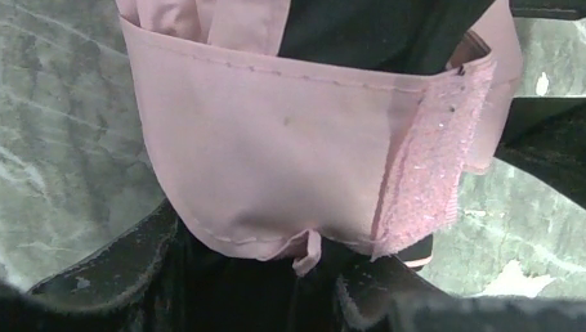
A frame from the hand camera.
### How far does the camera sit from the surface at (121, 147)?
Estimated at 14.1 cm.

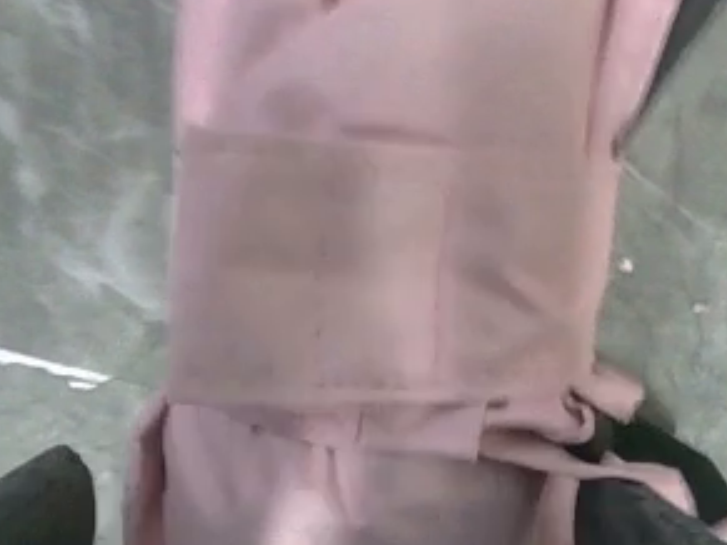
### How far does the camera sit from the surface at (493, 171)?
Estimated at 12.8 cm.

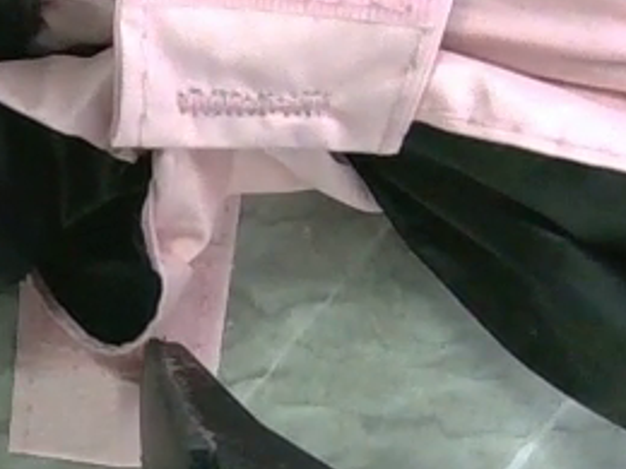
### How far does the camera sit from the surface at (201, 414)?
Estimated at 10.9 cm.

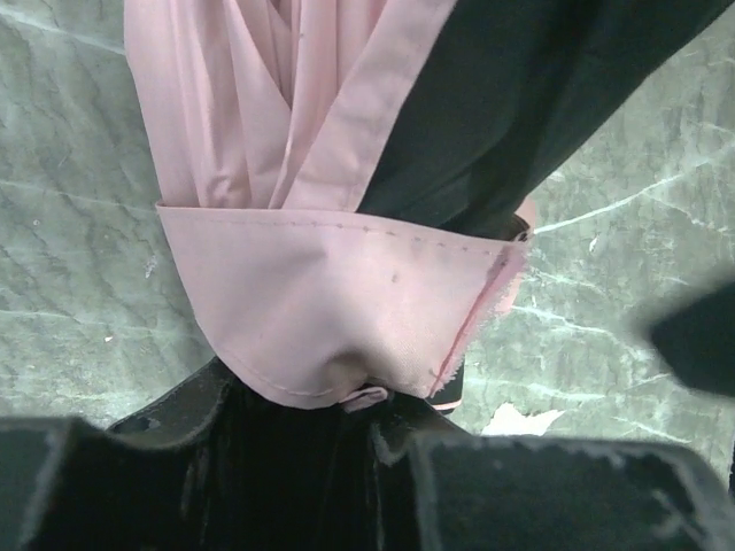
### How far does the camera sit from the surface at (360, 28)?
Estimated at 6.3 cm.

